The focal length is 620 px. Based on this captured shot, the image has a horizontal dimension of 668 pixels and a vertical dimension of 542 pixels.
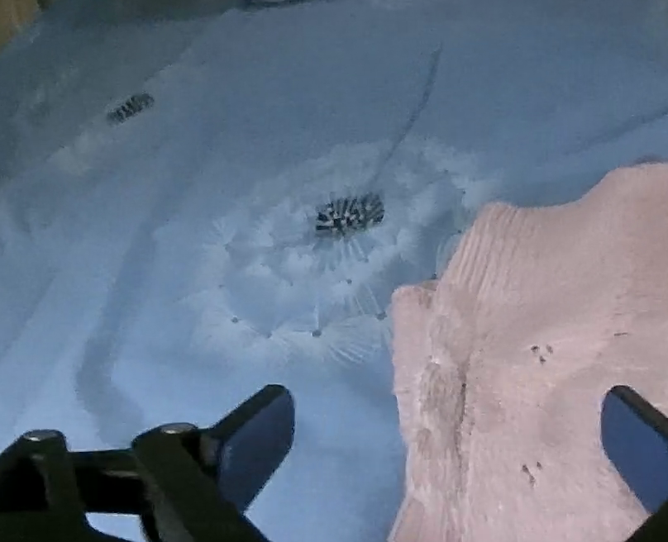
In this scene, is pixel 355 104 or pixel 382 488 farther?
pixel 355 104

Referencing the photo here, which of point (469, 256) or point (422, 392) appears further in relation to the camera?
point (469, 256)

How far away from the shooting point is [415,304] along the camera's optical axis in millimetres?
259

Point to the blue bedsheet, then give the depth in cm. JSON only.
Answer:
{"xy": [160, 197], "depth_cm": 44.9}

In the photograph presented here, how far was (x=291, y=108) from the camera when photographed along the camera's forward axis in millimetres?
488

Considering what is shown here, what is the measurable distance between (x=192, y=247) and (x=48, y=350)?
116mm

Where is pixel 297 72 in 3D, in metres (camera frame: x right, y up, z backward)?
(-0.038, 0.180, -0.546)

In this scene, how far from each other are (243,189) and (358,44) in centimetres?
21.8

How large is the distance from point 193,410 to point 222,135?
0.27 metres

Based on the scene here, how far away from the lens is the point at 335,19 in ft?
2.04

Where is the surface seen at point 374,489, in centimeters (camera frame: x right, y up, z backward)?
(1.3, -8.2, -22.2)

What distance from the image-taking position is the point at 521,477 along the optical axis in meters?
0.17

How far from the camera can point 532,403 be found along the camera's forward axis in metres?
0.19

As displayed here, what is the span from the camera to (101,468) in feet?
0.32

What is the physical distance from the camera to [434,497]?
0.572ft

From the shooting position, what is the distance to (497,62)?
1.441ft

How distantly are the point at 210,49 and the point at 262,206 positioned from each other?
1.229 ft

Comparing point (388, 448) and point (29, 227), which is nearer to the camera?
point (388, 448)
